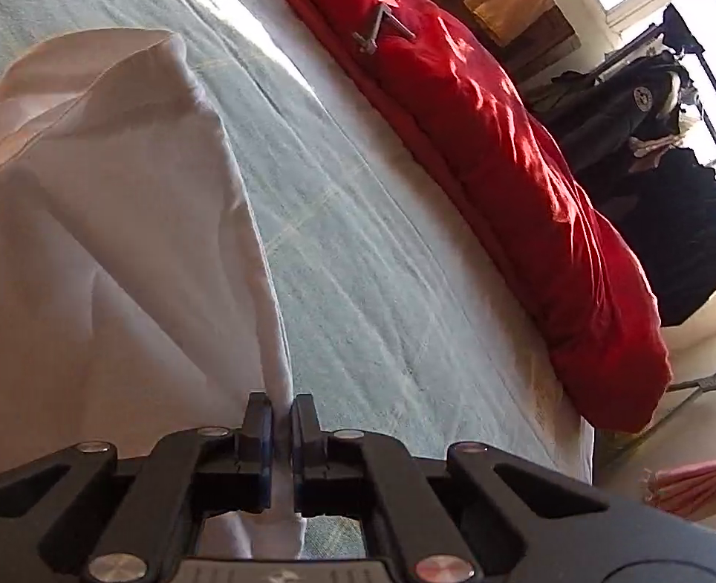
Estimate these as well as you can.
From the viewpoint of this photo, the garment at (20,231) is 12 cm away.
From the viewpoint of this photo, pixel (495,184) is 77 cm away.
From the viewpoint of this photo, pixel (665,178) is 200 cm away.
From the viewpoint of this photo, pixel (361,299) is 46 cm away.
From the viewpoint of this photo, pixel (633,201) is 213 cm away.
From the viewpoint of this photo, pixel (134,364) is 13 cm away.
